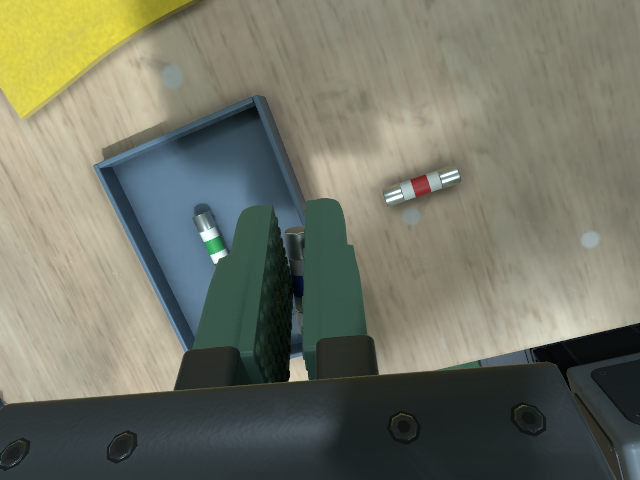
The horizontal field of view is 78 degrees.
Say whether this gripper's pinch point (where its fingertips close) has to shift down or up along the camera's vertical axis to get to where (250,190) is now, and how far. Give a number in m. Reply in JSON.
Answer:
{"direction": "up", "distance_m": 0.030}

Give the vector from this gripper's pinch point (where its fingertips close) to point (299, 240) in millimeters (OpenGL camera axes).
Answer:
(0, 2, 0)

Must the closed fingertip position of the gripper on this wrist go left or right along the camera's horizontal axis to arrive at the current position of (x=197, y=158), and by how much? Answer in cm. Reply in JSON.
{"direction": "left", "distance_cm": 6.0}

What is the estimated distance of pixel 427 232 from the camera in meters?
0.214

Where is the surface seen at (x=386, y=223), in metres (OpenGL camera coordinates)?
(0.036, 0.009, -0.216)

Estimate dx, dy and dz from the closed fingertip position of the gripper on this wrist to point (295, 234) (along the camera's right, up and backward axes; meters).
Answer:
(-0.001, 0.004, 0.001)

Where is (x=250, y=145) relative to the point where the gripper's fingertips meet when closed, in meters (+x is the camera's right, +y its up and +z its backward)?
(-0.030, 0.053, -0.080)

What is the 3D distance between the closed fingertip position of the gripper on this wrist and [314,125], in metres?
0.098

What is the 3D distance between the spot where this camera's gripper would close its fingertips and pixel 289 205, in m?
0.089

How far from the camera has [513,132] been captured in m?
0.194

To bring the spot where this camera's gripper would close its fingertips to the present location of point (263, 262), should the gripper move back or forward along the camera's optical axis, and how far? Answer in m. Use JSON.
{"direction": "back", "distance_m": 0.031}

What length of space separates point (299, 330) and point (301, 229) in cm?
3.7

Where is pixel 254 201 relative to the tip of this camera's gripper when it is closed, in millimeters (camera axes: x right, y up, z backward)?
(-29, 24, -88)

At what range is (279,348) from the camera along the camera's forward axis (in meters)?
0.105

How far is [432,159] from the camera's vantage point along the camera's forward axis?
0.203 meters

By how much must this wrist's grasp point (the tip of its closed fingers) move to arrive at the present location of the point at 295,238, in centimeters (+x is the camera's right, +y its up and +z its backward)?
(-0.1, 0.3, 0.1)

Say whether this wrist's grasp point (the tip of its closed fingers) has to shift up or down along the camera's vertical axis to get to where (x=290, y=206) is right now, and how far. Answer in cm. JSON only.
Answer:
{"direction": "up", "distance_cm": 2.1}

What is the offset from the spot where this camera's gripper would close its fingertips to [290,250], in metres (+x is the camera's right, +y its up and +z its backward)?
(-0.003, -0.001, -0.002)
